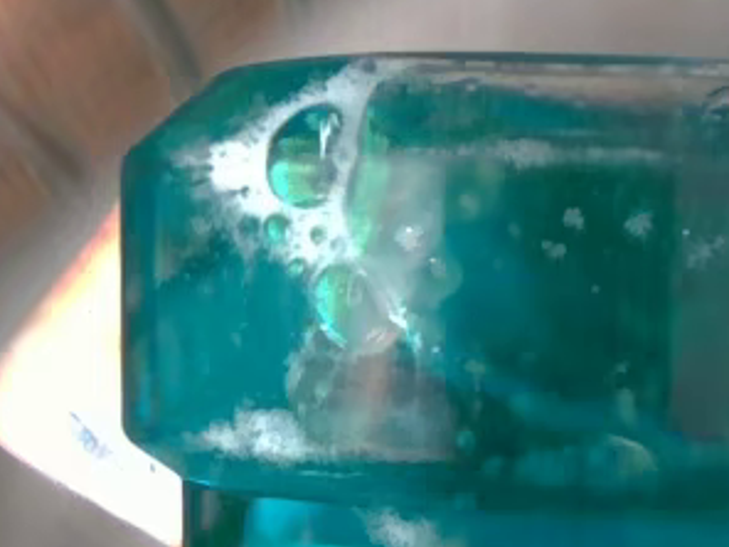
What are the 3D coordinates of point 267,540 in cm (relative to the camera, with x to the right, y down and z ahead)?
(-0.8, 2.2, 6.8)

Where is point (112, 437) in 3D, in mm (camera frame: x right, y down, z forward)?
(-58, 39, 204)

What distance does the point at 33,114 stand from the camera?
0.611ft

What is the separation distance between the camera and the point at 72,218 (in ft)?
0.696

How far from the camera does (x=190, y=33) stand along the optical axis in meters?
0.201

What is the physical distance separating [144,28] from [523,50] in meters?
0.099

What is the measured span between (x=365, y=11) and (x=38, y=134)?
0.295ft

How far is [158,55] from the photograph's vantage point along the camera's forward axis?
19.9cm

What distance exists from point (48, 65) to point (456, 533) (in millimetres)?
151

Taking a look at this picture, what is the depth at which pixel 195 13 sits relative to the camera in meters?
0.198

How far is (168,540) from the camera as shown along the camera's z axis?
0.196 metres

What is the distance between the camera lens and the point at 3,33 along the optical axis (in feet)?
0.552

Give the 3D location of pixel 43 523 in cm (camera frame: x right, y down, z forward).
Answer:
(-7.2, 5.8, 19.9)

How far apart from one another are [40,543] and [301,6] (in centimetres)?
14.6

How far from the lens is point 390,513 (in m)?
0.063

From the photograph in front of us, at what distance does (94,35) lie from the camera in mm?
183

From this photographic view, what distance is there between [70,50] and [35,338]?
7.0 centimetres

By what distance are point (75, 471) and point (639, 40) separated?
18.8 cm
